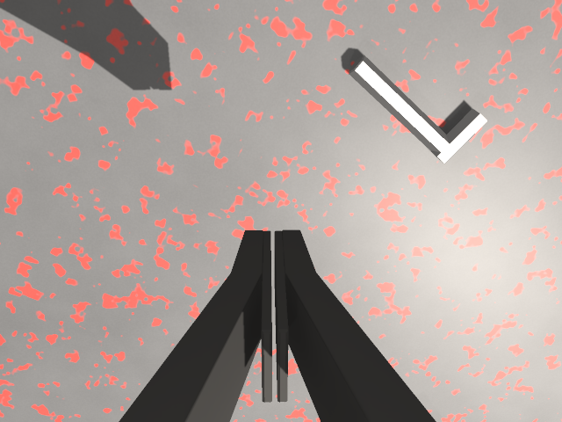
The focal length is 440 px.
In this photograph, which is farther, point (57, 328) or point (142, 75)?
point (57, 328)

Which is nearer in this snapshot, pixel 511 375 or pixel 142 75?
pixel 142 75

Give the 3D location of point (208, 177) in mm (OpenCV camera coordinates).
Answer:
(-31, -15, 189)

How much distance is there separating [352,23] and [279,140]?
5.3 cm

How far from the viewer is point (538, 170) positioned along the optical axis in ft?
0.637

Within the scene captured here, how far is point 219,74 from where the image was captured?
6.79 inches

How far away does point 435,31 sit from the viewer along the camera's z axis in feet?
0.557

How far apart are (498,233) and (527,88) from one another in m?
0.066

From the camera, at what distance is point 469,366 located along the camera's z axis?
0.777 feet

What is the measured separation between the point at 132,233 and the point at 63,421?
125 mm

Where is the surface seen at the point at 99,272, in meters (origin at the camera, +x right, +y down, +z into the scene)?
(-0.085, 0.029, 0.205)

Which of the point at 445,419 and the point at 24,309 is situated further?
the point at 445,419

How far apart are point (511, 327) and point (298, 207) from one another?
13.2 cm

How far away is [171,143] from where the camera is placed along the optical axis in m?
0.183

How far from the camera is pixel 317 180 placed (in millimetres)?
192

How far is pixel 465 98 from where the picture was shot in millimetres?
180

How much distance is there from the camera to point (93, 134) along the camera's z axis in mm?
180
